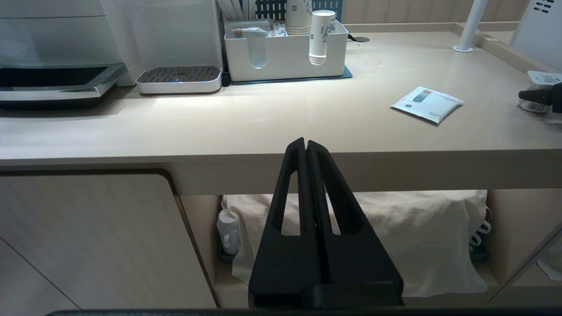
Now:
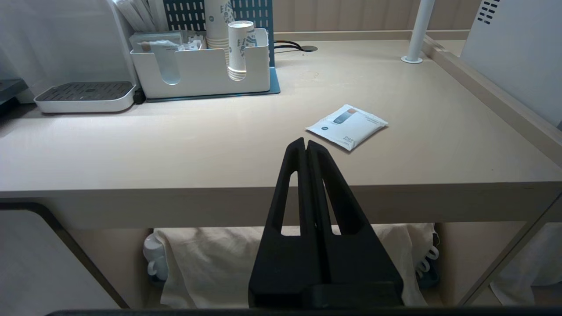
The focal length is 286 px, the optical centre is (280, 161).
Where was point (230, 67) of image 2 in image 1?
[310, 53]
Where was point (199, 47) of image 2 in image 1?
[285, 34]
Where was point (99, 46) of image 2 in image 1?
[192, 33]
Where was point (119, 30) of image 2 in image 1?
[214, 18]
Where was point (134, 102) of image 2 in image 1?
[222, 84]
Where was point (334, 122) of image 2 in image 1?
[414, 100]
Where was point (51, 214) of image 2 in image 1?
[174, 179]
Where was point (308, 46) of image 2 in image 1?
[360, 37]
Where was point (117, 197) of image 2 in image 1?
[240, 162]
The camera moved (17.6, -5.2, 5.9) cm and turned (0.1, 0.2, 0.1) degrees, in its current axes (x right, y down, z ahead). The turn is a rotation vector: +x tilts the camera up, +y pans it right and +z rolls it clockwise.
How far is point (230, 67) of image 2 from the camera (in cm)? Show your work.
Match in image 1: (310, 53)
Lens distortion: small
Without the rotation = (310, 53) rotated by (-0.1, -0.2, -0.1) degrees = (309, 54)
Parallax in x = 309 - 230 = 79 px
Pixels from centre = 309 - 280 = 29 px
Depth = (focal length * move right - pixels from centre * move ahead) / parallax = (286 * 17.6 - 29 * 5.9) / 79 = (5033.6 - 171.1) / 79 = 4862.5 / 79 = 61.6 cm
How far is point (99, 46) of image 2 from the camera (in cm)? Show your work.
Match in image 1: (192, 33)
Lens distortion: small
Without the rotation = (192, 33) rotated by (-0.1, -0.2, -0.1) degrees = (191, 34)
Parallax in x = 191 - 99 = 92 px
Pixels from centre = 191 - 280 = -89 px
Depth = (focal length * move right - pixels from centre * move ahead) / parallax = (286 * 17.6 - (-89) * 5.9) / 92 = (5033.6 - (-525.1)) / 92 = 5558.7 / 92 = 60.4 cm
